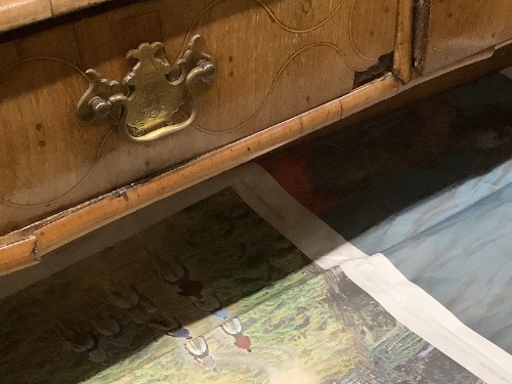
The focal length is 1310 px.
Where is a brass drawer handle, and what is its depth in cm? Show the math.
Position in the image: (148, 92)
Edges: (81, 120), (215, 66)
Size in the image = sqrt((215 - 81)^2 + (120 - 66)^2) = 144 px
Real size ≈ 9.1 cm
Distance from the camera = focal length * real size / size in the image = 1310 * 9.1 / 144 = 82.8 cm
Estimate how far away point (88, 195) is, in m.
0.844
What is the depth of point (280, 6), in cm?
85.6
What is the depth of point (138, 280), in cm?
112.8
